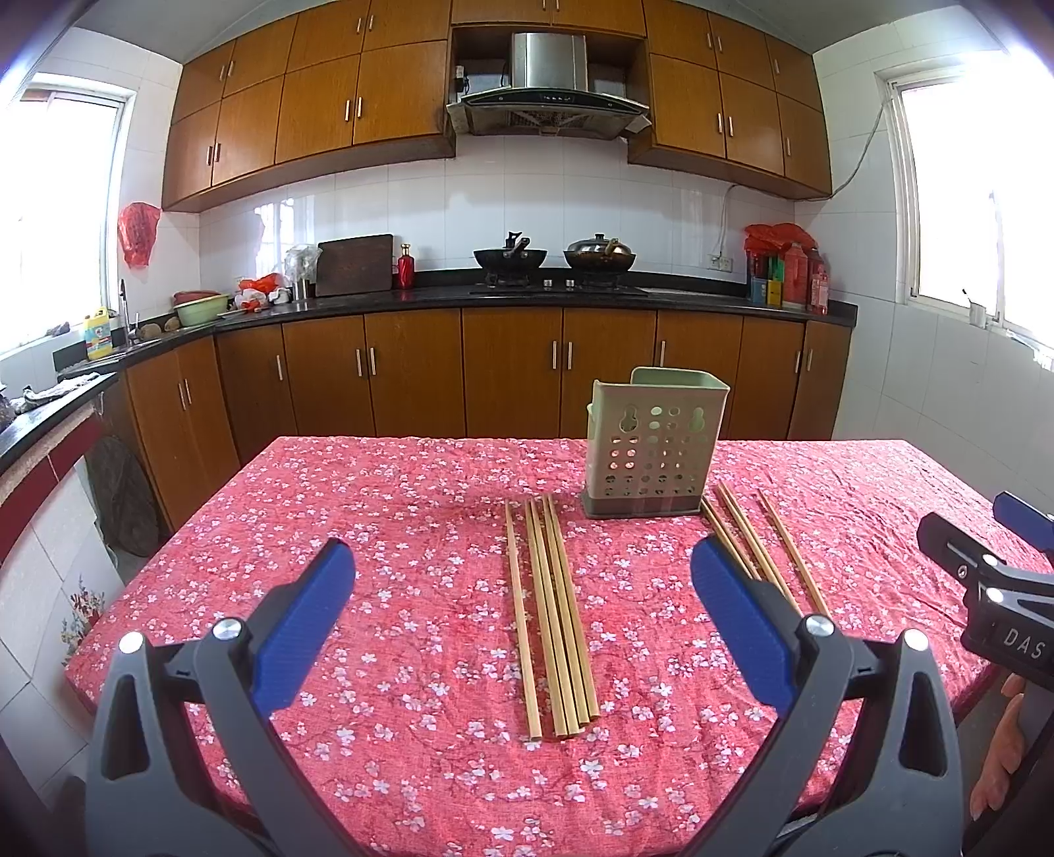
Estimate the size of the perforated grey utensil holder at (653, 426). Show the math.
Actual size ≈ 15.8 cm
Edge pixels: (651, 517), (660, 368)
Size in the image = √((660 - 651)² + (517 - 368)²) = 149 px
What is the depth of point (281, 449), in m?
0.538
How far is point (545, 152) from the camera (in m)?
1.713
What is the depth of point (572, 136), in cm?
167.8
